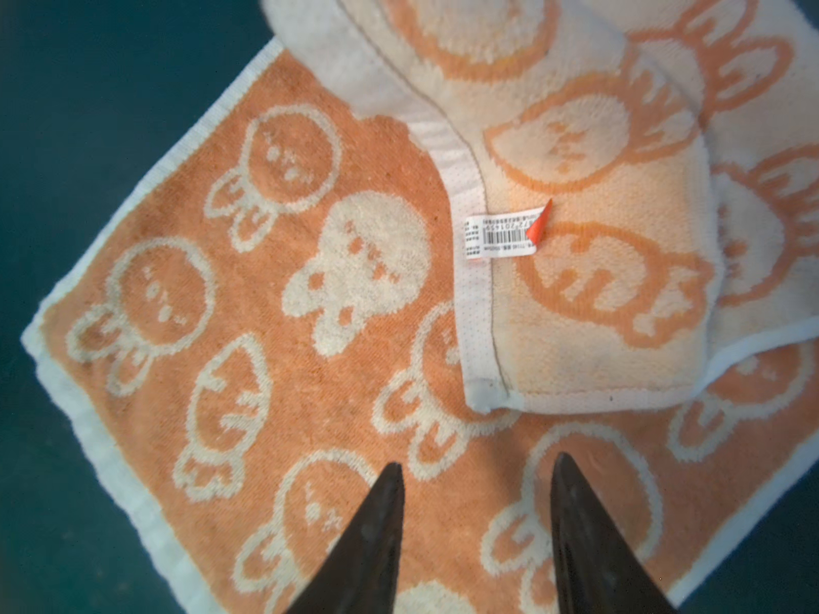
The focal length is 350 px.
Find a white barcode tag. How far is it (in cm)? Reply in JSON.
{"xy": [497, 237], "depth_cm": 12.8}
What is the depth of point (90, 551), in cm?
14.2
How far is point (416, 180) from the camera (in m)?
0.14
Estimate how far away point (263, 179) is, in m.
0.15
